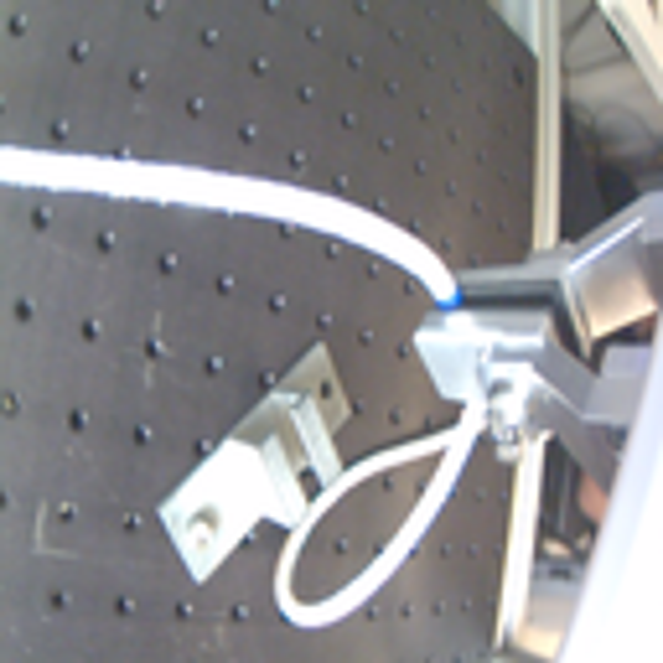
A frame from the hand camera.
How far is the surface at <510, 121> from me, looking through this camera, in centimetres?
I'd say 33.3 centimetres.
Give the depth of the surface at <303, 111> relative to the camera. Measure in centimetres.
Maybe 23.7 centimetres.
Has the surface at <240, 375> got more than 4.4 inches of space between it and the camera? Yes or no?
yes
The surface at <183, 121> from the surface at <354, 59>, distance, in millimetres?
Estimated: 97 millimetres.
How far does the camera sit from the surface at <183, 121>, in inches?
I'd say 8.0 inches.
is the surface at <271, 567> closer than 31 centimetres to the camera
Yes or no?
yes
